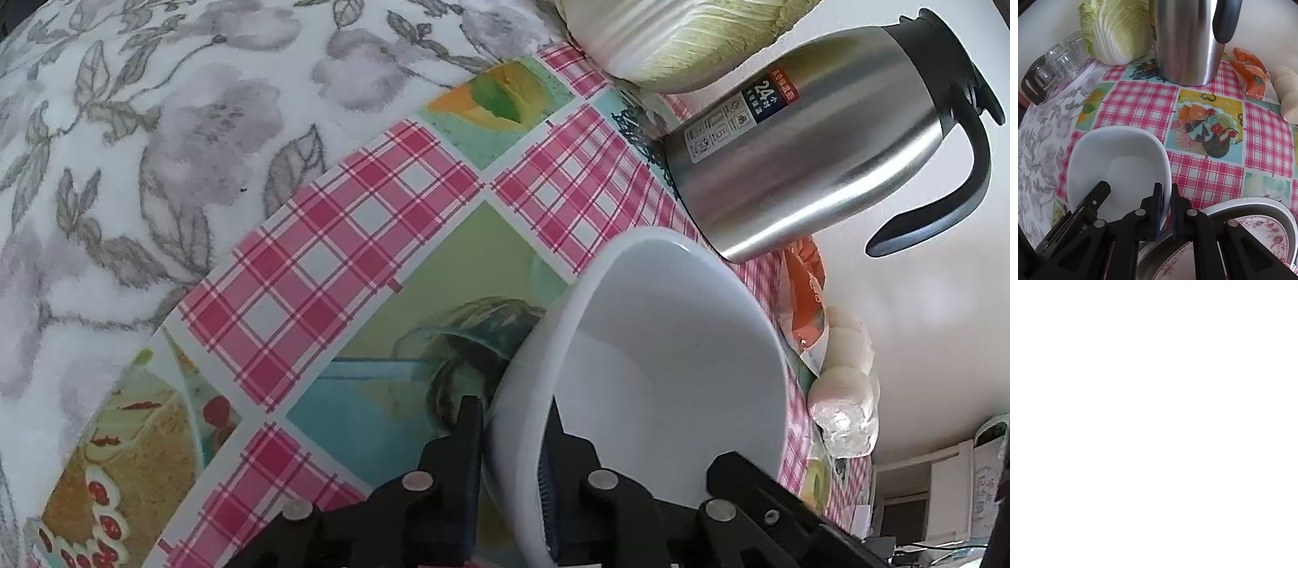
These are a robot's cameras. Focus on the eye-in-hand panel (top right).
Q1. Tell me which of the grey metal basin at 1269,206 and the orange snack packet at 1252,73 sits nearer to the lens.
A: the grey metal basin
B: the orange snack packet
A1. A

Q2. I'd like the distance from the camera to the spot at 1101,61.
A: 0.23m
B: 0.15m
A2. A

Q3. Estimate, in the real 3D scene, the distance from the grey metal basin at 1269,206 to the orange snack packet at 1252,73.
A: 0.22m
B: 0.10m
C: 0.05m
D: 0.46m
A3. A

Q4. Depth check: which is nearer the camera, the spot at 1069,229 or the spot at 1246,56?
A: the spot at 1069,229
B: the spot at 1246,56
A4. A

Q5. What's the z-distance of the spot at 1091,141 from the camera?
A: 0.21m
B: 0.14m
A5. B

